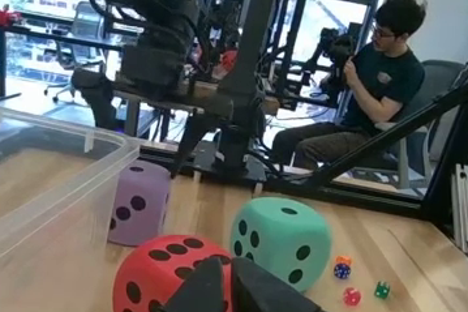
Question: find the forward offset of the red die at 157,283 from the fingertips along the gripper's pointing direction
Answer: 16.5 cm

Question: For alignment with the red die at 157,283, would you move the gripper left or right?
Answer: Left

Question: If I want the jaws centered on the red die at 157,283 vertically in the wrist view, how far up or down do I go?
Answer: Down 10.1 cm

